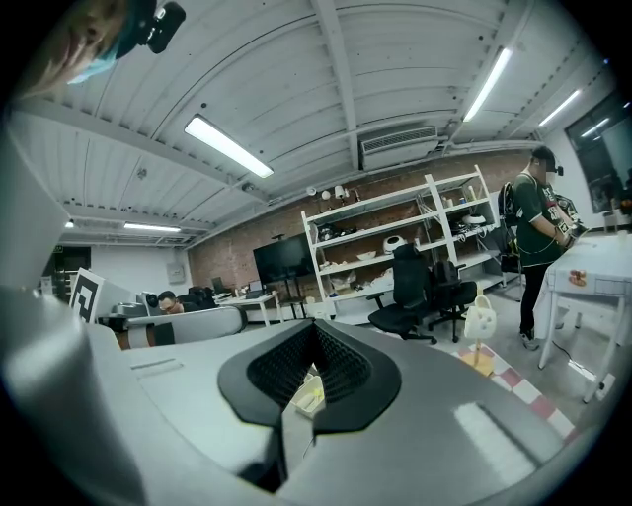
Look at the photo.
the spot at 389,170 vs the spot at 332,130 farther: the spot at 389,170
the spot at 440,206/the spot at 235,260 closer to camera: the spot at 440,206
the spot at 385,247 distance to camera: 2.04 m
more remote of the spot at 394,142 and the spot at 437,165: the spot at 437,165
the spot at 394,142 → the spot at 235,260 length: 4.12 m
